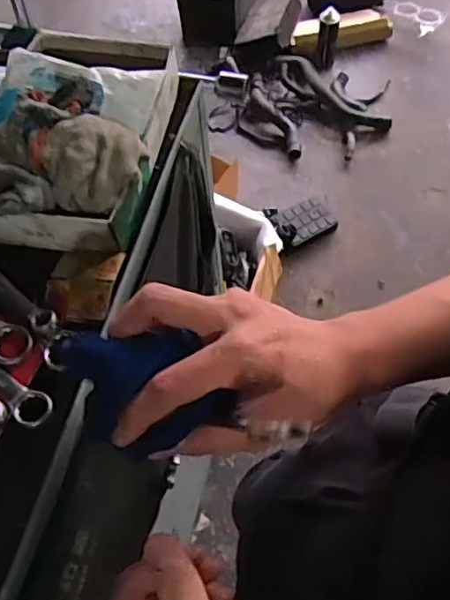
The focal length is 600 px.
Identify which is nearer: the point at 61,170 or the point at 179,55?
the point at 61,170

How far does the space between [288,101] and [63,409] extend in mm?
1692

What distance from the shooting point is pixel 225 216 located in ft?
4.800

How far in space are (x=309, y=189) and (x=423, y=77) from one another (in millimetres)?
600

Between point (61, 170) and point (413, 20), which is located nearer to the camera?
point (61, 170)

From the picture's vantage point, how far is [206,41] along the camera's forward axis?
2.088 metres

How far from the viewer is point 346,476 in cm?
43.9

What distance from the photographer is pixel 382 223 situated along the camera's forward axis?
1721 millimetres

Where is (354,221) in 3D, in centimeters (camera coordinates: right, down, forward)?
(37.4, -22.7, 171.7)

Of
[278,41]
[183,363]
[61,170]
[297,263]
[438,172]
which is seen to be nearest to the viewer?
[183,363]

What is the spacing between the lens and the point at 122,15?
216.0 cm

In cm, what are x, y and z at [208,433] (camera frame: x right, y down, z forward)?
(-0.9, 7.3, 32.5)

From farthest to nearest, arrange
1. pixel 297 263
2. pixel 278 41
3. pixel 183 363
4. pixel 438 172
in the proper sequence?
1. pixel 278 41
2. pixel 438 172
3. pixel 297 263
4. pixel 183 363

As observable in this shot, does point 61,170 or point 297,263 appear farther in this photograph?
point 297,263

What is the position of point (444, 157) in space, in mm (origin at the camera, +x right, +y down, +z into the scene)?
(682, -442, 1843)

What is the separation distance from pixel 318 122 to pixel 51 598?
1735 mm

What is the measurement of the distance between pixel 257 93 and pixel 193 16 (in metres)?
0.375

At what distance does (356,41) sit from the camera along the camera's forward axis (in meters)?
2.065

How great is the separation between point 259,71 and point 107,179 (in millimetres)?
1747

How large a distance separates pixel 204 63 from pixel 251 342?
1.993m

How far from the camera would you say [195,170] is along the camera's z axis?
0.603 metres

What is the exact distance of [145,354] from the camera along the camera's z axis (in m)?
0.315

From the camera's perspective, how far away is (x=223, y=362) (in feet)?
0.973
